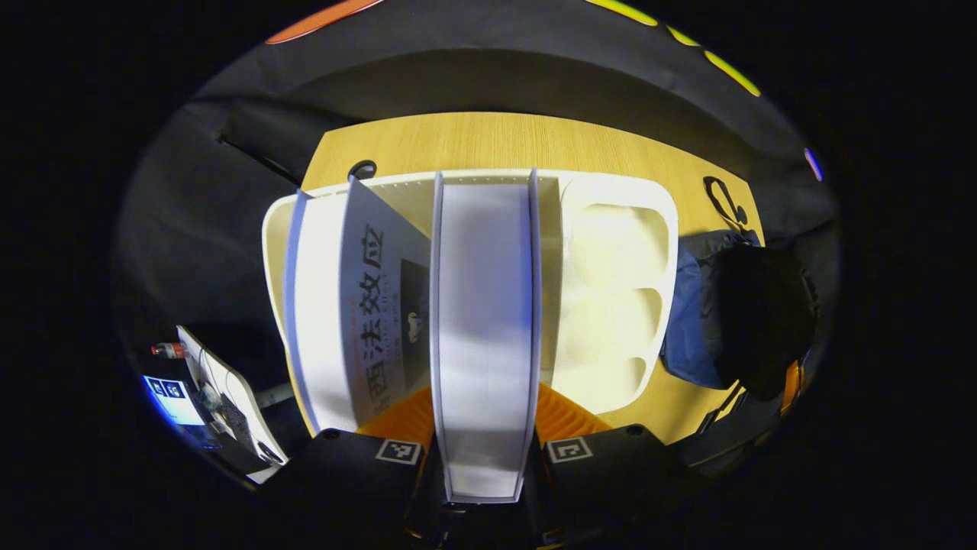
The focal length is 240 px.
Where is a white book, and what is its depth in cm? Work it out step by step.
Position in the image: (486, 276)
Opposite edges: (431, 336), (540, 336)
Size in pixels = 540 - 431 = 109 px
Physical size: about 4.1 cm
Distance = focal length * physical size / size in pixels = 240 * 4.1 / 109 = 9.0 cm
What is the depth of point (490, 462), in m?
0.083
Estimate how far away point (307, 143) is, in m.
0.345
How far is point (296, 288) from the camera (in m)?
0.081
